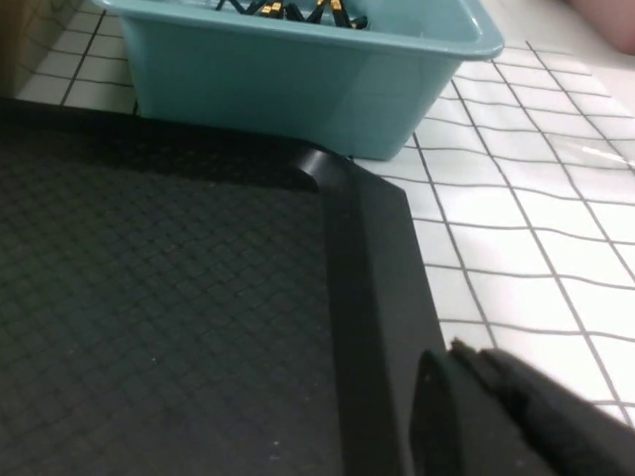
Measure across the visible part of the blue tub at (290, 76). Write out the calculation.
Actual size ≈ 20.4 cm
Opposite edges: (128, 56), (495, 56)
Size in pixels = 495 - 128 = 367 px
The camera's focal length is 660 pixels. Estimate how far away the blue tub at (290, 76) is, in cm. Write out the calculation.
Depth = focal length · actual size / size in pixels = 660 · 20.4 / 367 = 36.7 cm
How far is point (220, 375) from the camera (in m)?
0.276
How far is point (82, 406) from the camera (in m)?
0.257
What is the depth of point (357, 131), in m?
0.412
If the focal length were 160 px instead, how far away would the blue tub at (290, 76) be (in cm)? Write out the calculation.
Depth = focal length · actual size / size in pixels = 160 · 20.4 / 367 = 8.9 cm
